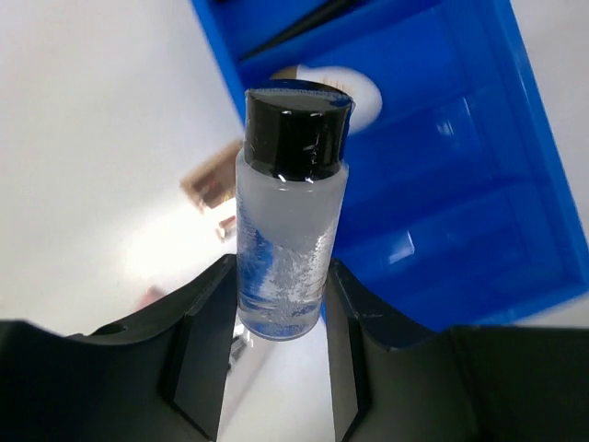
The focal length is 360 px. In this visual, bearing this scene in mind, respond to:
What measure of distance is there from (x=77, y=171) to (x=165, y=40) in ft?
0.49

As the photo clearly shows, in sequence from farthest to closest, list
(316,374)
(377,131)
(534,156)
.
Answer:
(316,374) → (377,131) → (534,156)

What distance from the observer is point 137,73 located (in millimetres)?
331

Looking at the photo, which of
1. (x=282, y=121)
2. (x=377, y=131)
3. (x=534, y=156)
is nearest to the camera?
(x=282, y=121)

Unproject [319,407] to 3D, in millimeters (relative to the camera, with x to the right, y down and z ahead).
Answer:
(26, 188, 369)

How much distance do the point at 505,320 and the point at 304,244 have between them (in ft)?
0.80

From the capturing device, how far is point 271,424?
1.221 feet

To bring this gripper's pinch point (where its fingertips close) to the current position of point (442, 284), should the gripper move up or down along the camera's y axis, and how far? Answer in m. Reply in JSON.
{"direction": "down", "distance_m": 0.041}

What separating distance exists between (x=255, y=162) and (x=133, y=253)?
301mm

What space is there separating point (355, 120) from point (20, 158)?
31.8 centimetres

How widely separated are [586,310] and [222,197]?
1.219ft

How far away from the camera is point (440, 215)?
0.34 metres

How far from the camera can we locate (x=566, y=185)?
25.5 cm

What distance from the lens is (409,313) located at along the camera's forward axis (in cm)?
34.0

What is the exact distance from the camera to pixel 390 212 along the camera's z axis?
33.8 centimetres

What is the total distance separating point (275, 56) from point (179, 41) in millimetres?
107

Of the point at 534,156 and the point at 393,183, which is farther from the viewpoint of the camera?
the point at 393,183

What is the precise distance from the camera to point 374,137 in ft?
1.08

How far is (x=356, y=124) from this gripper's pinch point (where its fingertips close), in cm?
19.9

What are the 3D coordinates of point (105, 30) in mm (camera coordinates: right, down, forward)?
(-173, -177, 328)

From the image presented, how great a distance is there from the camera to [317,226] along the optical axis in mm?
100

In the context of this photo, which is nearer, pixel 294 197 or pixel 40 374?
pixel 40 374

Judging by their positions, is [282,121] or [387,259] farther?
[387,259]

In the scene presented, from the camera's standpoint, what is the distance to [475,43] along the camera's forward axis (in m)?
0.28

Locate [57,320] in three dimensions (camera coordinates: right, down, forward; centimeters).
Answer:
(-23.9, 9.7, 36.1)

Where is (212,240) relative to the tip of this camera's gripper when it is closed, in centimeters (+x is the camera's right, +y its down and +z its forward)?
(-7.3, -0.1, 19.9)

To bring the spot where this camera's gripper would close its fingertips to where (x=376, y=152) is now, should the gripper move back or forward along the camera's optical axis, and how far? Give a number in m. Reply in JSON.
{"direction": "forward", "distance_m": 0.182}
